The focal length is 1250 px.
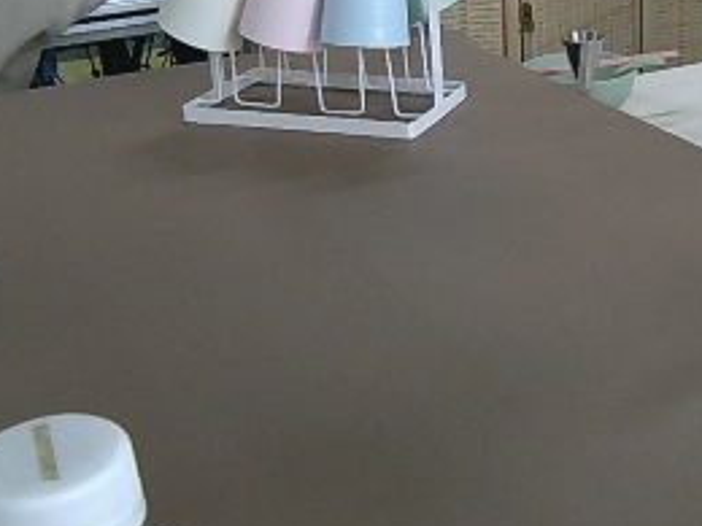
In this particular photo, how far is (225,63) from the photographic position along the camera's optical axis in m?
1.244

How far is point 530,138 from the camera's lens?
1.048 m

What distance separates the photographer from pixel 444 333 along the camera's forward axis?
2.417 ft

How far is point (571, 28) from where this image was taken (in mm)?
2046

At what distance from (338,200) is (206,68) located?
45.5cm

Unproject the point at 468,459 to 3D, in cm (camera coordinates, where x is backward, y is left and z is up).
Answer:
(-61.2, -5.7, -9.7)

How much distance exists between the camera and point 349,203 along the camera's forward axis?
0.945 metres

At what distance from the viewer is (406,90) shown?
1165 mm

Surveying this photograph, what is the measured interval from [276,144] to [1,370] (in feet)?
1.305

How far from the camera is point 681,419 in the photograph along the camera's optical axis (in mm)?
622

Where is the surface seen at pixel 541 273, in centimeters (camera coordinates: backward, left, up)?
(-79.7, -12.2, -0.7)

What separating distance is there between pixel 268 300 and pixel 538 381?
204mm

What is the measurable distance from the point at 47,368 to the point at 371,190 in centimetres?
30.8

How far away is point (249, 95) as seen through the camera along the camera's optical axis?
3.934 ft

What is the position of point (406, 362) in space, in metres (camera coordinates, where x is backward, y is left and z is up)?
(-0.710, -0.031, -0.056)

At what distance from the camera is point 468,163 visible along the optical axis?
3.295 ft

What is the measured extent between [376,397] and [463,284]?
0.145 m

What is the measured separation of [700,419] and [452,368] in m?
0.145
